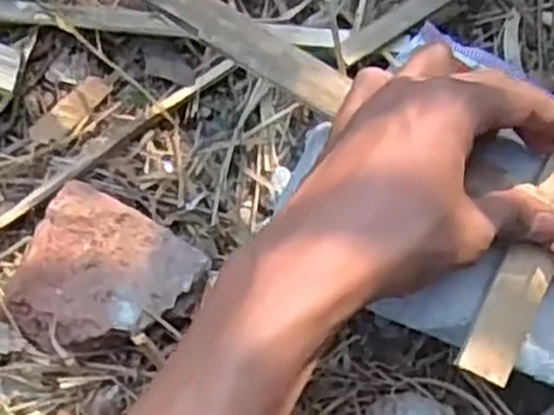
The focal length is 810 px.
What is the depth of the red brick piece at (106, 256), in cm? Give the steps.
Edges: (48, 204), (190, 290)
Real size ~ 8.3 cm
Apparent size = sqrt((190 - 48)**2 + (290 - 204)**2) = 166 px
Depth = focal length * real size / apparent size = 810 * 8.3 / 166 = 40.5 cm
